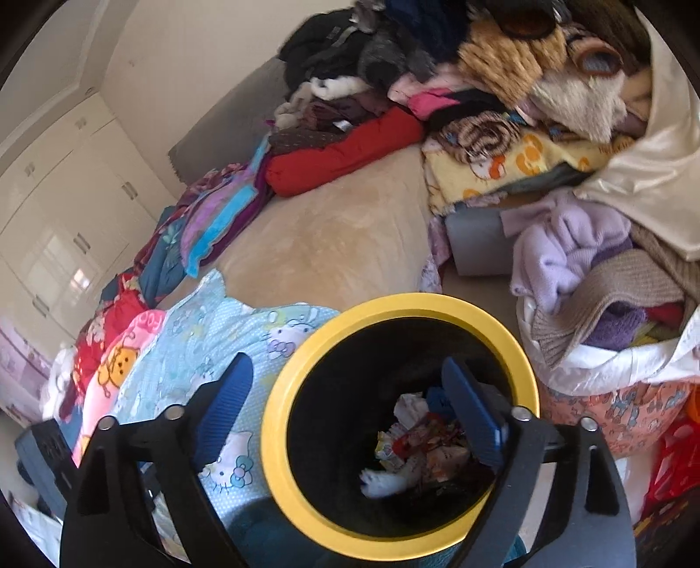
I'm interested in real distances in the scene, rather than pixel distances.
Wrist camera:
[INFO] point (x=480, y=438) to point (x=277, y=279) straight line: 0.482 meters
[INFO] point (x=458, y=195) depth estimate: 0.642 meters
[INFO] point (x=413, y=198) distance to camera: 0.667 meters
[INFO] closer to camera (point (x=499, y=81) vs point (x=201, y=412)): point (x=201, y=412)
